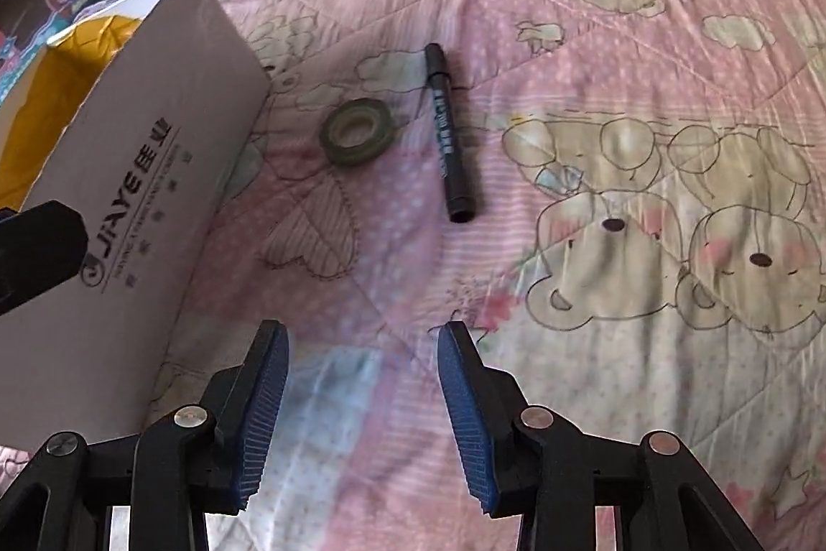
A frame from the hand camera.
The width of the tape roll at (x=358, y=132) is 4.7 cm.
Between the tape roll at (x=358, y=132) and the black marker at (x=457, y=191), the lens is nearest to the black marker.
